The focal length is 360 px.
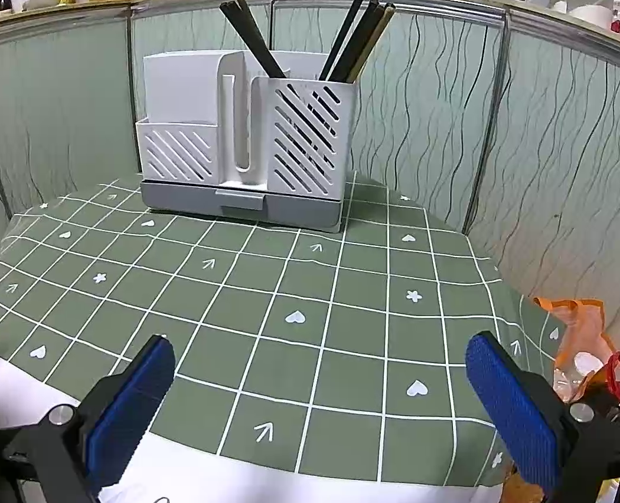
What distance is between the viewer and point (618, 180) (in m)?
0.481

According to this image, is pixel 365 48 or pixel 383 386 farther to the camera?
pixel 365 48

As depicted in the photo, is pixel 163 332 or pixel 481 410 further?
pixel 163 332

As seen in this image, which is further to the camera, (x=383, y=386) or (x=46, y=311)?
(x=46, y=311)

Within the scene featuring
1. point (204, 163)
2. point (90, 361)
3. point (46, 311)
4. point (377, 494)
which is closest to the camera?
point (377, 494)

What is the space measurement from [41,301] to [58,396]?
0.380 feet

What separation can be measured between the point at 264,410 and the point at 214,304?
0.107 metres

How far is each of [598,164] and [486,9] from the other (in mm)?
341

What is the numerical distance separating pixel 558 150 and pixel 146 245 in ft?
2.150

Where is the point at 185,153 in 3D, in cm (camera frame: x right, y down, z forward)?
(-13.6, -10.6, 36.9)

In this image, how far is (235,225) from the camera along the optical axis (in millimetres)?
394

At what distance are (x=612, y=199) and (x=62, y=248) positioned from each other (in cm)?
86.7

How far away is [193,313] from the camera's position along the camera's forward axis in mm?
283

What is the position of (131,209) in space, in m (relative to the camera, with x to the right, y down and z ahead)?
(-0.226, -0.053, 0.420)

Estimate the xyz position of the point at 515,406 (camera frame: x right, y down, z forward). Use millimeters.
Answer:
(53, 41, 77)

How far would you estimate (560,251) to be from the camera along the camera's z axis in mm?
603

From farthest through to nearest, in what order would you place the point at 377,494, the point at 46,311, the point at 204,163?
the point at 204,163 → the point at 46,311 → the point at 377,494

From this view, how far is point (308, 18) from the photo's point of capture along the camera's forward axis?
59.7cm

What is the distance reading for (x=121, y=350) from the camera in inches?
9.62

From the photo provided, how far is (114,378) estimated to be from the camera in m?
0.084

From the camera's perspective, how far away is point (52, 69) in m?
0.606

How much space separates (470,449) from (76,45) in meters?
1.020

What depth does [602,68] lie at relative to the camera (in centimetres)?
40.3
